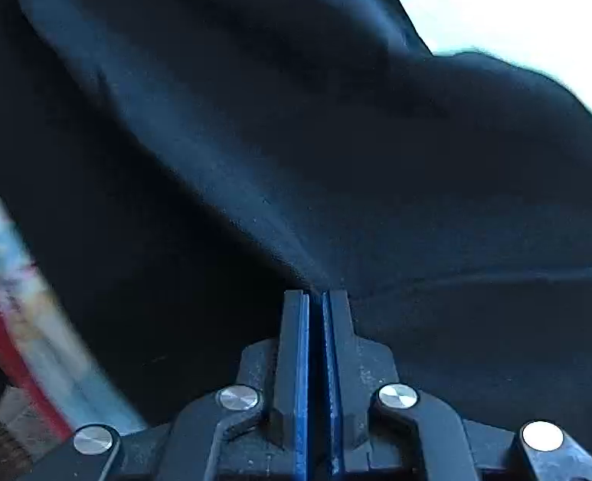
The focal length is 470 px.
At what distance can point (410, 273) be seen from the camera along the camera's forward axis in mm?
164

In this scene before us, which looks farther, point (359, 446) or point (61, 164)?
point (61, 164)

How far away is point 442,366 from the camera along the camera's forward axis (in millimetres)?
154

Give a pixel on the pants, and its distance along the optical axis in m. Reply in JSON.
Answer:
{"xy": [302, 112], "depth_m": 0.181}

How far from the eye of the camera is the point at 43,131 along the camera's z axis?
7.01 inches

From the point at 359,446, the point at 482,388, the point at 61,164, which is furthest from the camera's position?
the point at 61,164

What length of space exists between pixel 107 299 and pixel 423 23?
0.696ft

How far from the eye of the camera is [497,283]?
166 mm

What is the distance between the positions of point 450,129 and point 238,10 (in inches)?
4.10

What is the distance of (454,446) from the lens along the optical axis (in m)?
0.07

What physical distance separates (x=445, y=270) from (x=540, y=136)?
7.4 cm

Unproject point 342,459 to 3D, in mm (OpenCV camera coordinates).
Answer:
(7, 35, 69)

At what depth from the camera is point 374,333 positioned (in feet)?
0.50

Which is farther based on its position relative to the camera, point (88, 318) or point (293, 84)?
point (293, 84)

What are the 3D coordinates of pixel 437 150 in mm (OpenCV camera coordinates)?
(56, -35, 178)

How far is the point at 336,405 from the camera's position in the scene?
80 millimetres

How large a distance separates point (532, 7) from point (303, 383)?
0.31 m

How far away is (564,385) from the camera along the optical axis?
0.16m
